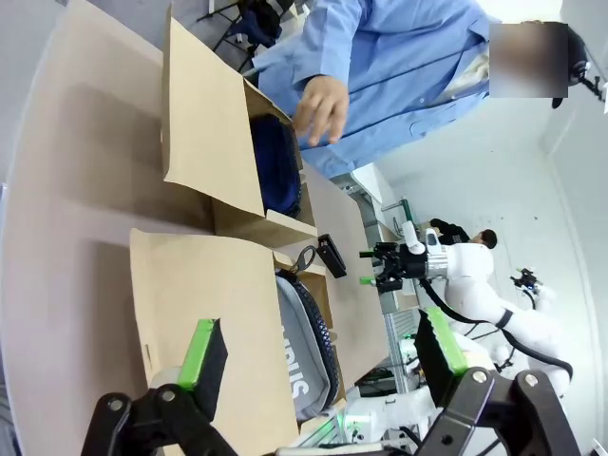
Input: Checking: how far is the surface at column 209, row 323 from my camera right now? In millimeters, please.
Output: 130
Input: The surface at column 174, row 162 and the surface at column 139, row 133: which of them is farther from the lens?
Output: surface at column 139, row 133
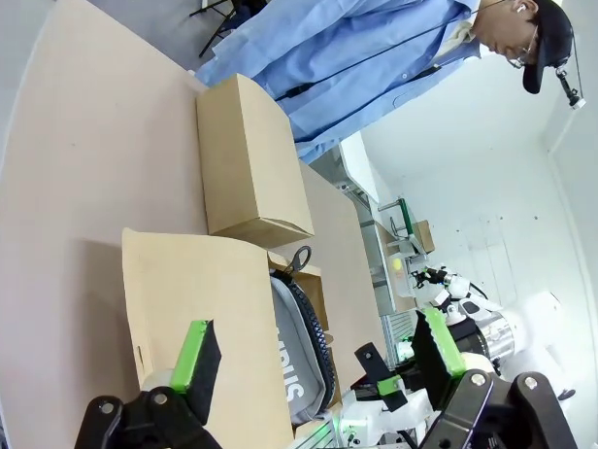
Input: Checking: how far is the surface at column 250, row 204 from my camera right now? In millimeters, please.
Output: 458
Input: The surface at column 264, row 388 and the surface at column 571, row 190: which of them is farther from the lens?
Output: surface at column 571, row 190
